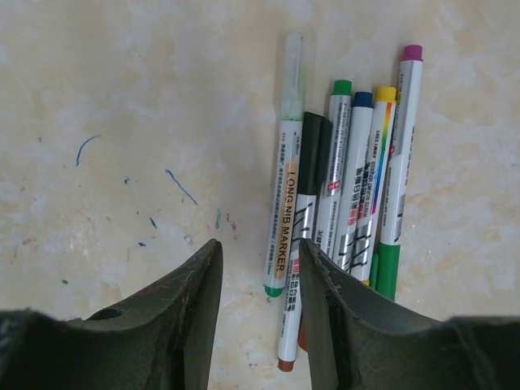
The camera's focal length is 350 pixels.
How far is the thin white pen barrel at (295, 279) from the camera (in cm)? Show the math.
Physical size ≈ 9.2 cm
Edge pixels: (286, 361), (306, 196)
Size in pixels = √((306 − 286)² + (361 − 196)²) = 166 px
Depth = focal length × physical size ÷ size in pixels = 350 × 9.2 ÷ 166 = 19.4 cm
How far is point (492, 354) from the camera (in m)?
0.033
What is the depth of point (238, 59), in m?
0.178
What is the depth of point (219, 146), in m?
0.184
